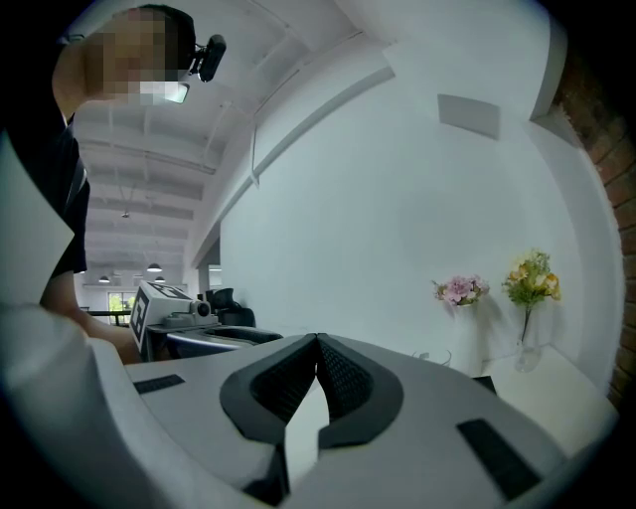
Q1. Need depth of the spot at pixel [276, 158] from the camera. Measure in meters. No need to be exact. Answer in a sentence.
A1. The range from the camera to the spot at pixel [276, 158] is 1.02 m.

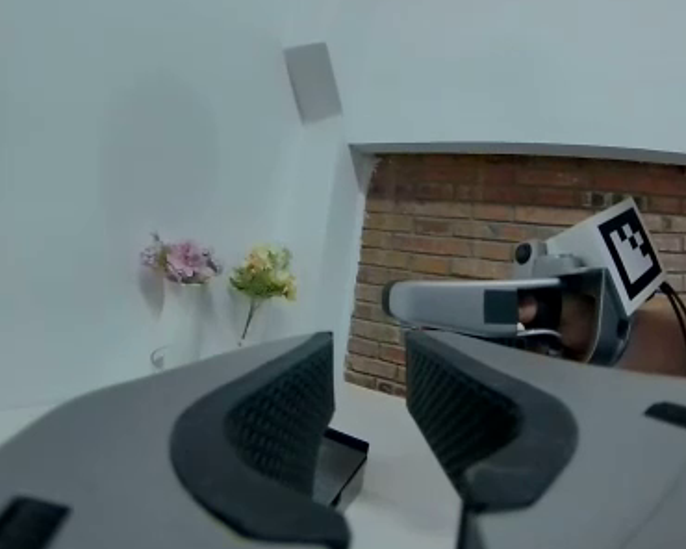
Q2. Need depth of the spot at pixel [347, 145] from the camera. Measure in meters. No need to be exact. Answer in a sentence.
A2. The range from the camera to the spot at pixel [347, 145] is 0.78 m.

